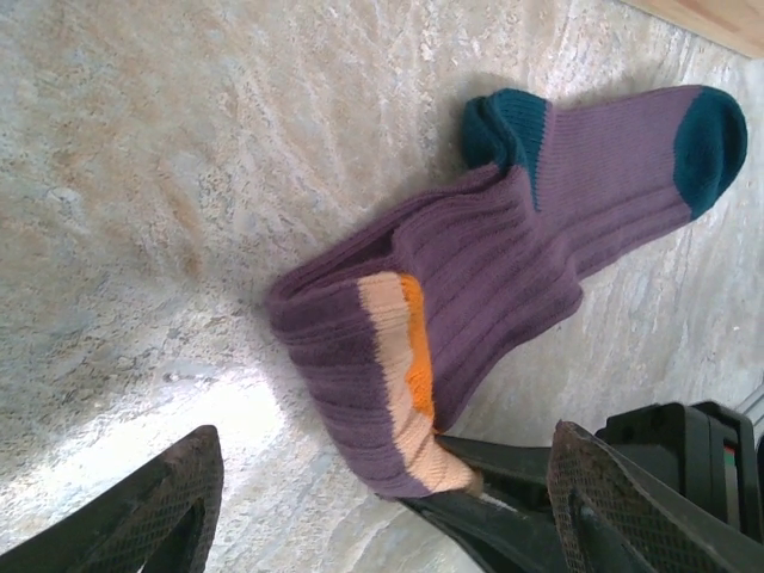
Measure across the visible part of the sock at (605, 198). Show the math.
True size ≈ 7.3 cm
Edges: (603, 106), (607, 264)
Apparent size = √((607 - 603)² + (264 - 106)²) = 158 px
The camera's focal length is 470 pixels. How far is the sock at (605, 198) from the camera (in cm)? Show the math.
Depth = focal length × true size / apparent size = 470 × 7.3 / 158 = 21.7 cm
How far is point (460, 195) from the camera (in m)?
0.16
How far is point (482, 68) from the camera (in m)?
0.17
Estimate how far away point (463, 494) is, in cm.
13.7
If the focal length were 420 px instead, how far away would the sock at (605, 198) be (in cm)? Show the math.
Depth = focal length × true size / apparent size = 420 × 7.3 / 158 = 19.4 cm
